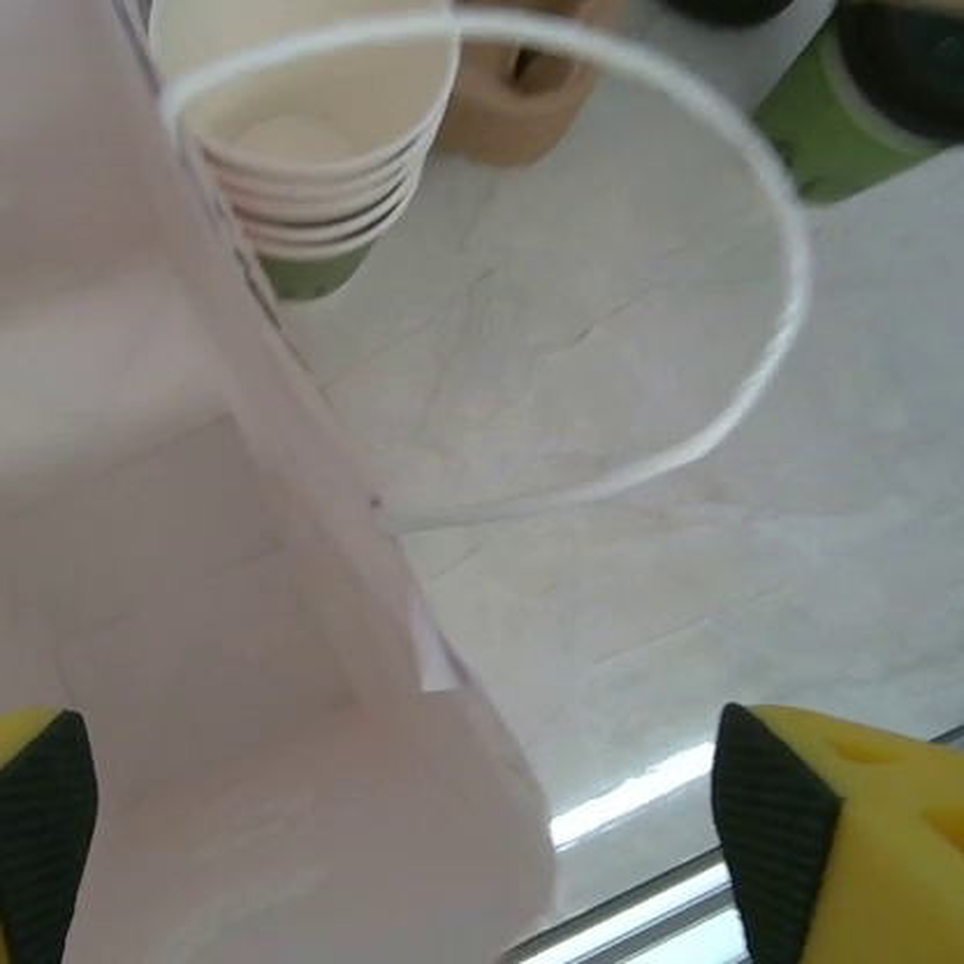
[request] To get the black lid out of the picture by the shortest sideways route, do I slide it right or left?
[A] left
[B] right
[reply] B
[request] If the green cup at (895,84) is the target, is a leftward correction in the camera view the wrong move?
[A] no
[B] yes
[reply] B
[request] Relative to the black lid, is the camera's pointing error a leftward one?
[A] no
[B] yes
[reply] B
[request] Would shoving the green cup leftward bring it closer to the middle of the picture?
[A] no
[B] yes
[reply] B
